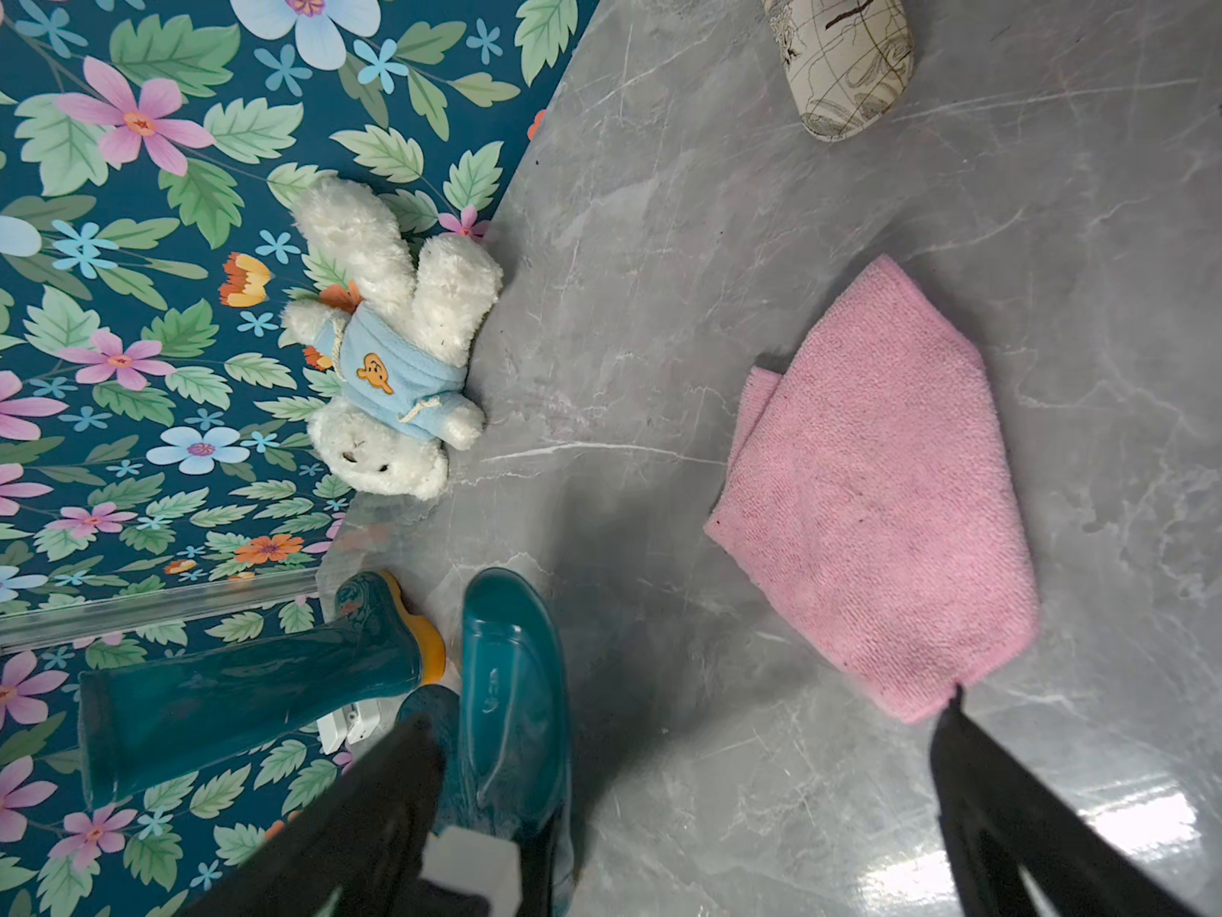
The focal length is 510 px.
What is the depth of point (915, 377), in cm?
24.5
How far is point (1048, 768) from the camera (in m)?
0.228
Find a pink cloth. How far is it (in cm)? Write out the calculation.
Position in the image: (868, 520)
Edge pixels: (776, 610), (994, 413)
Size in pixels = √((994 - 776)² + (610 - 413)²) = 294 px
Physical size ≈ 14.3 cm
Distance = focal length · physical size / size in pixels = 510 · 14.3 / 294 = 24.8 cm
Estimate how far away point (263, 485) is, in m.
0.685
